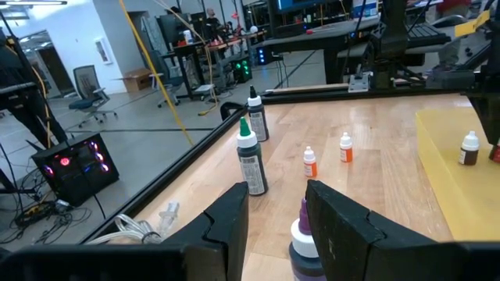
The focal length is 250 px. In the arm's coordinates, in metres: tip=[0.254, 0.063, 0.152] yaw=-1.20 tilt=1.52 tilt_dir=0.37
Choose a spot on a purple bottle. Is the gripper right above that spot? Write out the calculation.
Purple bottle: pixel (301, 234)
Spot straight below the gripper: below the picture
Error right in the picture ≈ 0.015 m
Error up in the picture ≈ 0.074 m
Picture right, in the arm's axes = (cos(yaw), sin(yaw)) = (cos(-1.20), sin(-1.20)) = (0.362, -0.932)
Picture up, in the arm's axes = (-sin(yaw), cos(yaw)) = (0.932, 0.362)
Move = error right * picture right + error up * picture up = 0.015 * (0.362, -0.932) + 0.074 * (0.932, 0.362) = (0.074, 0.013) m
New position = tip + move = (0.254, 0.063) + (0.074, 0.013) = (0.328, 0.076) m
Distance to move = sqrt(0.074^2 + 0.013^2) = 0.075 m
Lined up (within 0.02 m)? 0.075 >= 0.02, so no
